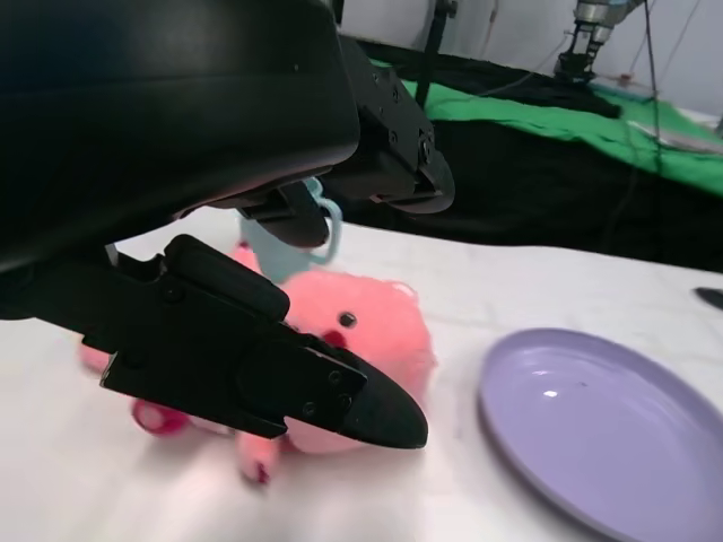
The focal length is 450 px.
A string stretched from the spot at pixel (214, 287) to the spot at pixel (374, 238) would measure 479 mm.
A string stretched from the spot at pixel (577, 270) to the doll @ (356, 328) would measure 415 mm.
A string stretched from the spot at pixel (123, 497) to the spot at pixel (176, 186) would measure 262 mm.
A string stretched from the spot at pixel (388, 488) to the spot at pixel (498, 381) would measure 139 mm.
